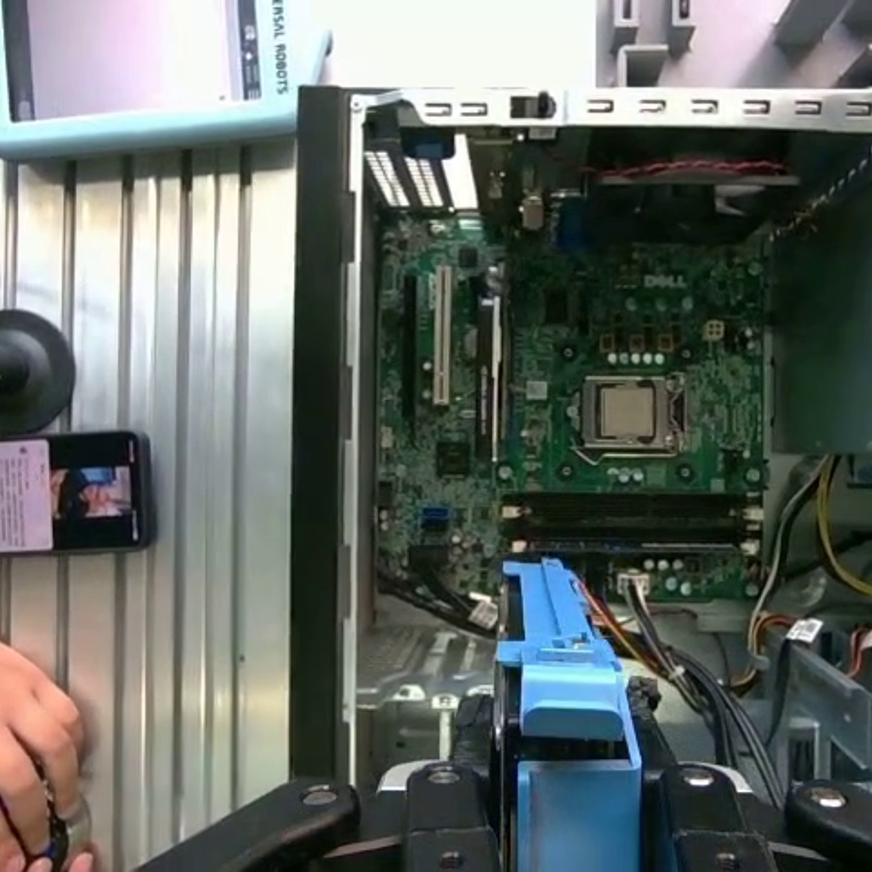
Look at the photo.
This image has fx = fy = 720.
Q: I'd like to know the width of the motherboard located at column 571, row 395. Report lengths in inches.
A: It's about 9.6 inches across.
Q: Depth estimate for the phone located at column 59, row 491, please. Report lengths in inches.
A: I'd say 18.3 inches.
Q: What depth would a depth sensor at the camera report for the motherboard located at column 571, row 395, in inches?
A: It's roughly 17.9 inches from the lens.
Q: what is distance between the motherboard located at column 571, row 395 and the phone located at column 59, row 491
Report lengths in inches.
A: Roughly 13.3 inches.
